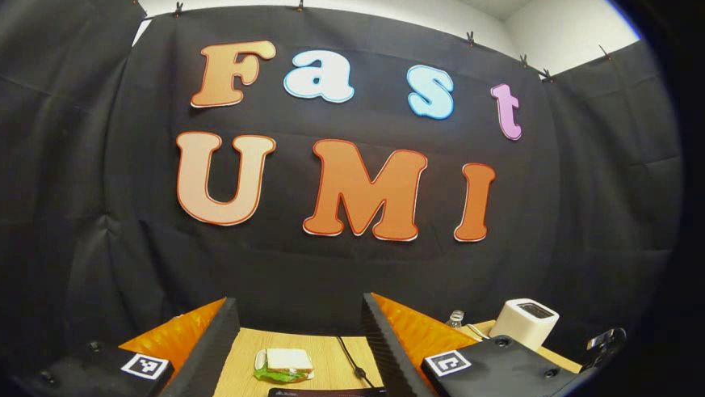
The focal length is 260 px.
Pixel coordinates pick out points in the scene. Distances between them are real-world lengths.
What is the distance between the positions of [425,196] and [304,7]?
0.943m

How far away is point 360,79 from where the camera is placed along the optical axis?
77.2 cm

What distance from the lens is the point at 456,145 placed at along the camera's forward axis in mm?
824

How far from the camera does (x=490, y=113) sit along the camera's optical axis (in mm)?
865

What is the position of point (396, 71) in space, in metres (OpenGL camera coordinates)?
(0.178, 0.493, -0.800)

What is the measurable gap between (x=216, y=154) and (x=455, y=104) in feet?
2.729

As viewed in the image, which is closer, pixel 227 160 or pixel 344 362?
pixel 344 362

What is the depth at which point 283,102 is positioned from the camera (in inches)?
28.24

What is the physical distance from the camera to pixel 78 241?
407 millimetres

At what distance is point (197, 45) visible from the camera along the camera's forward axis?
668 mm

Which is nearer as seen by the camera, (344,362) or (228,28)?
(344,362)

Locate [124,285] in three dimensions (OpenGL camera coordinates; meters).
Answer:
(-0.716, -0.356, -0.555)

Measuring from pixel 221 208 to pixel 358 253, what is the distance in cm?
42.9

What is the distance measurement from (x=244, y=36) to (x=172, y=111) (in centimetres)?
41.9

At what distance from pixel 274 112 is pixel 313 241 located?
45.1 centimetres

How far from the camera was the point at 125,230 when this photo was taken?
573mm

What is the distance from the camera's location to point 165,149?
25.38 inches

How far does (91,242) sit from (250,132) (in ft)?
2.136

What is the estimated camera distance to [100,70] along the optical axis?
1.439 ft

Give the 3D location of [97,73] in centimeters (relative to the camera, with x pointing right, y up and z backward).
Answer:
(-80.8, 47.2, -42.7)
